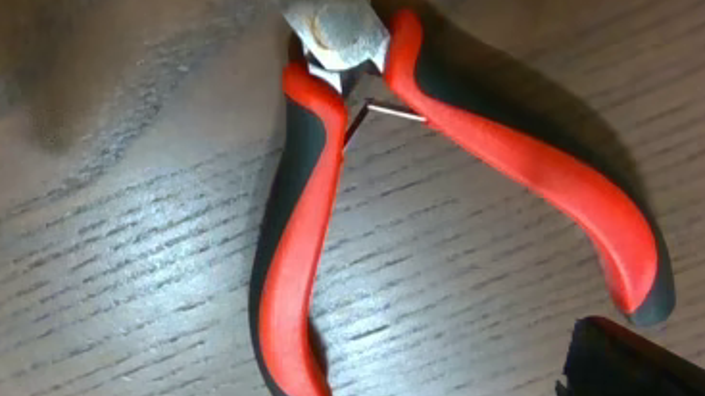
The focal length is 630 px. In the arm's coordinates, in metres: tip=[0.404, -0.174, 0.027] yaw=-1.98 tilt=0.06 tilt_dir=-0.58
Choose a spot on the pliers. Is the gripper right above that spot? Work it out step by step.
Pliers: pixel (314, 183)
Spot straight below the gripper: (259, 280)
Gap right in the picture ≈ 0.010 m
Gap up in the picture ≈ 0.021 m
Picture right, in the arm's axes = (cos(yaw), sin(yaw)) = (cos(-1.98), sin(-1.98)) = (-0.398, -0.917)
Picture up, in the arm's axes = (-sin(yaw), cos(yaw)) = (0.917, -0.398)
Move = gap right · picture right + gap up · picture up = 0.010 · (-0.398, -0.917) + 0.021 · (0.917, -0.398) = (0.015, -0.018) m
Goal = tip + move = (0.404, -0.174) + (0.015, -0.018) = (0.419, -0.192) m
Distance to move = √(0.015² + (-0.018)²) = 0.023 m
Lined up (within 0.02 m)? 0.023 ≥ 0.02, so no
